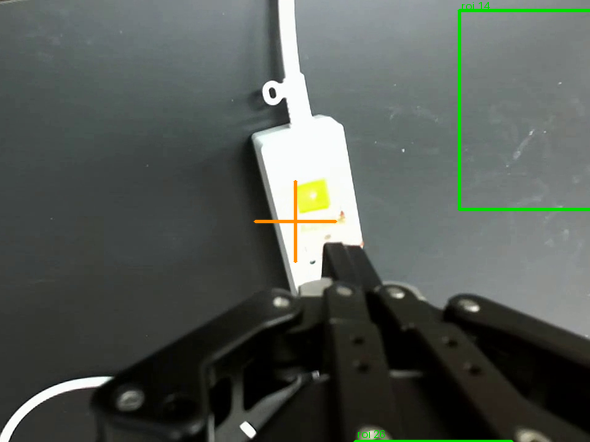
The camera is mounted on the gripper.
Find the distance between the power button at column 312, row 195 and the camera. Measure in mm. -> 273 mm
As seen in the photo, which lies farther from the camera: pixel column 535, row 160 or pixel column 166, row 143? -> pixel column 535, row 160
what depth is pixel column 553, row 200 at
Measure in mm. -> 368 mm
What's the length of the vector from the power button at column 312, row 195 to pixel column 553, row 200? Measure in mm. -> 213 mm
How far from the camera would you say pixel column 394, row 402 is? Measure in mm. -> 79 mm
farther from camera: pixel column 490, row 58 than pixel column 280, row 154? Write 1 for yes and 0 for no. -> 1
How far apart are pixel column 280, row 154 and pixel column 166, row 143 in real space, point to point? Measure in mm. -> 75 mm
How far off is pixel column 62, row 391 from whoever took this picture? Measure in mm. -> 320 mm
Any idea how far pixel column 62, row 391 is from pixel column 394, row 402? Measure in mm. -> 320 mm
